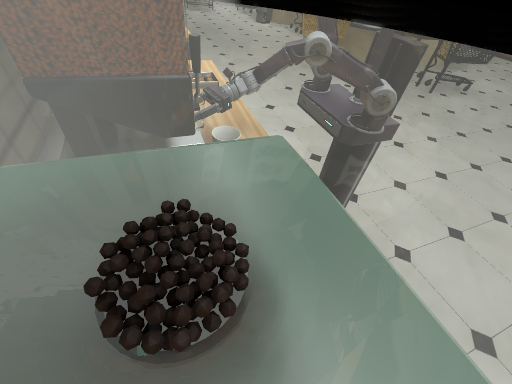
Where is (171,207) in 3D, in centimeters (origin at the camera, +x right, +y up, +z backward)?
(-4.9, -0.9, -13.8)

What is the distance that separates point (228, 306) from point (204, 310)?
1.2cm

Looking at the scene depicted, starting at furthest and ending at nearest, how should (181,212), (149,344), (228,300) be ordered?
(181,212) > (228,300) > (149,344)

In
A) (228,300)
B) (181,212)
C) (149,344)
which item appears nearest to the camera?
(149,344)

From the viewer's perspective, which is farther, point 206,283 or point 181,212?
point 181,212

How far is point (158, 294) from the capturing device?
10.8cm

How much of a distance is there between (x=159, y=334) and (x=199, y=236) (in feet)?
0.154

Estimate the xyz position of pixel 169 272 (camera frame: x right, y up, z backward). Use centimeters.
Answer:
(-4.0, -3.7, -10.9)

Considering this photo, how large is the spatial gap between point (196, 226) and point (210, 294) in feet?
0.138

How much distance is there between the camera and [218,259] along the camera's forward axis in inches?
4.59

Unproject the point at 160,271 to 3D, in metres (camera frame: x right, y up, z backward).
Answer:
(-0.047, -0.039, -0.116)

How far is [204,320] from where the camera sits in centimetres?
10.3

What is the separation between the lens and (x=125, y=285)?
108 mm

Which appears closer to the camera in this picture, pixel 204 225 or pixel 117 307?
pixel 117 307

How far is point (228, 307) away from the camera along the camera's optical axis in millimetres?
106

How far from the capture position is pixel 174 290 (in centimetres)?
10.9

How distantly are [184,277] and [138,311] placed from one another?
0.075 feet

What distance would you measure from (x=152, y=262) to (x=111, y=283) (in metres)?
0.021

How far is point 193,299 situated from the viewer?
0.111m

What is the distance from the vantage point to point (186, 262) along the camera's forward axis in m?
0.120

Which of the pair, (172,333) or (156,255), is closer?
(172,333)

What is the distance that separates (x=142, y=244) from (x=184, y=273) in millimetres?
31

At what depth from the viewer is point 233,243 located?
13.2 centimetres
